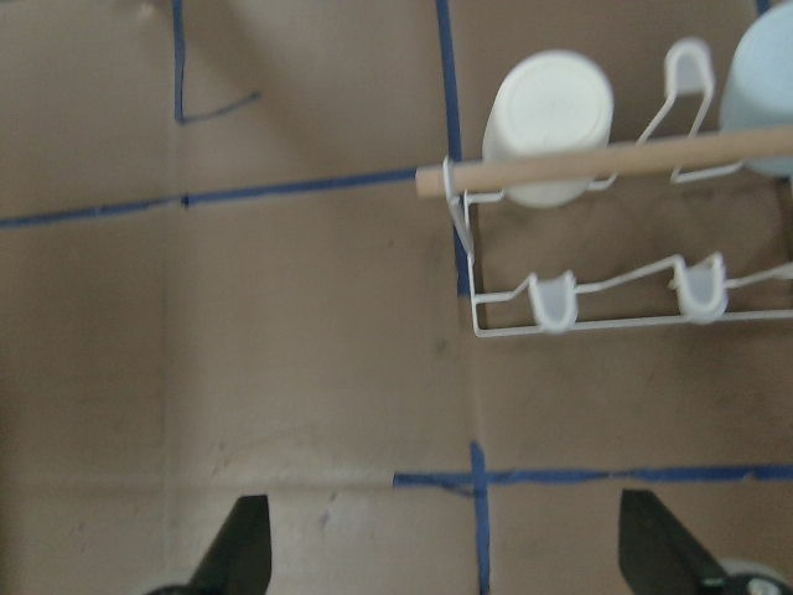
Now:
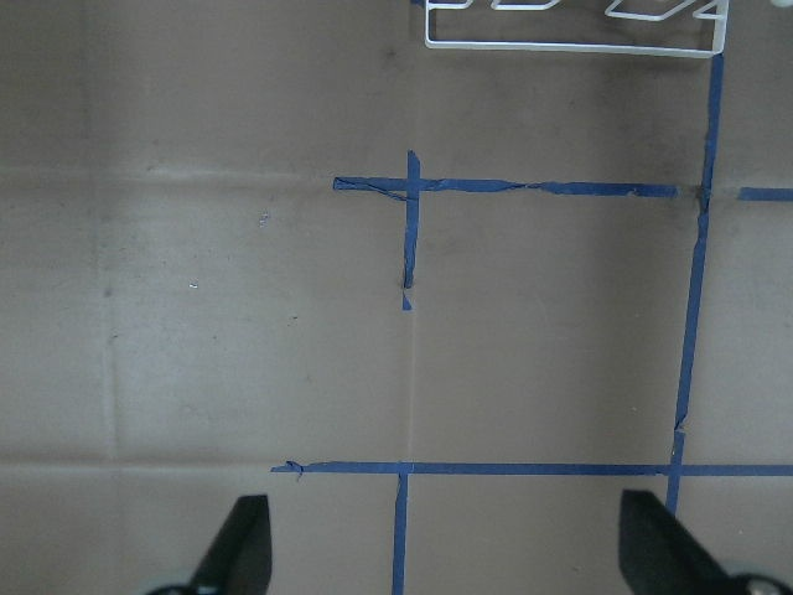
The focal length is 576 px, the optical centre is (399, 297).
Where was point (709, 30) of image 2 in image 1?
out of view
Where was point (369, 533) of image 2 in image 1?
out of view
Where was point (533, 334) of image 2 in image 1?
out of view
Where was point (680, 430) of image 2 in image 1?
out of view
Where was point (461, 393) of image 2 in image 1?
out of view
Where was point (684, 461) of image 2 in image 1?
out of view
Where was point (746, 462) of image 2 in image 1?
out of view
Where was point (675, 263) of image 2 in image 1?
out of view
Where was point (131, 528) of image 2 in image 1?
out of view
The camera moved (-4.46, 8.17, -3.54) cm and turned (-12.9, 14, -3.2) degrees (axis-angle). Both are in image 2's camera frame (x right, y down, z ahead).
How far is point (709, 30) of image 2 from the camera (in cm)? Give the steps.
Same point in image 1: out of view, so can't triangulate
Depth by eye ≈ 44.8 cm
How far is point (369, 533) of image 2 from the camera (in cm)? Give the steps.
Same point in image 1: out of view, so can't triangulate
Depth by eye ≈ 50.7 cm
